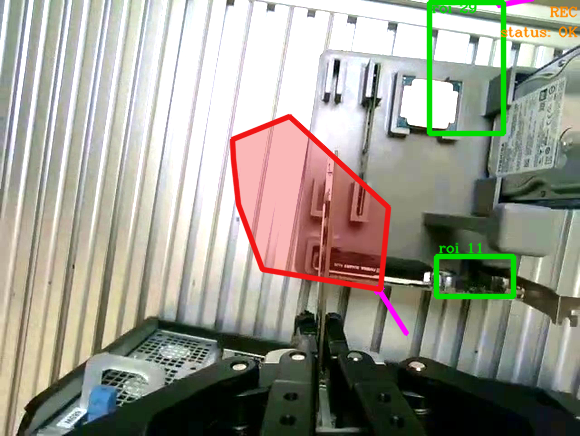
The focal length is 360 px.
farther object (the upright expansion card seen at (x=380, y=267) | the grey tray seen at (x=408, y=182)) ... The grey tray.
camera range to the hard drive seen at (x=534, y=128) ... 265 millimetres.
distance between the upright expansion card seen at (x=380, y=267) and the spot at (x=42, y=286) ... 331 millimetres.
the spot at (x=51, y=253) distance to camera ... 356 millimetres.
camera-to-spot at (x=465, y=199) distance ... 337 millimetres.
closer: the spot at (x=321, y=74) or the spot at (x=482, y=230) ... The spot at (x=482, y=230).
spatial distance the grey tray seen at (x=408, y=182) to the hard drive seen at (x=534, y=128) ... 108 millimetres.
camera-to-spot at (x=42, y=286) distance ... 358 millimetres.
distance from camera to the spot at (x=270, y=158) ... 347 millimetres.
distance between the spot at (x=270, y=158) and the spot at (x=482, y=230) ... 198 millimetres.
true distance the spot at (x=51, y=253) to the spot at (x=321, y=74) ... 323 millimetres.
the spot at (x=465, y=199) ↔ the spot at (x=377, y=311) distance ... 136 millimetres.
